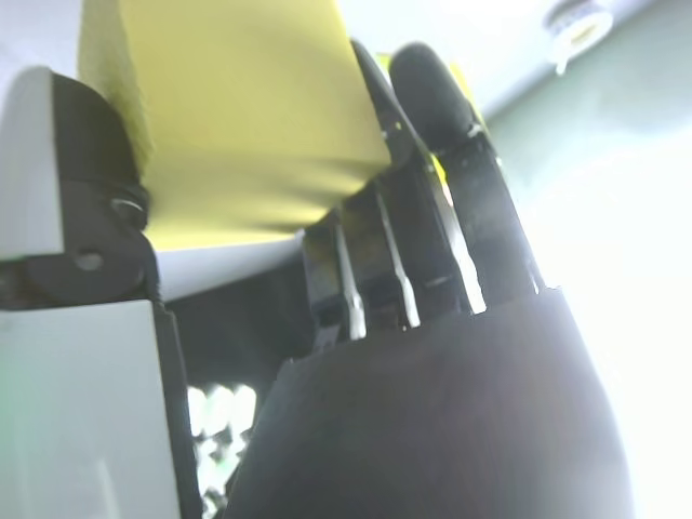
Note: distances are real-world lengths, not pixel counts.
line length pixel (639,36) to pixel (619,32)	16 mm
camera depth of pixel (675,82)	286 mm
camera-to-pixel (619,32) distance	297 mm
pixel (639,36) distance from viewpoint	289 mm
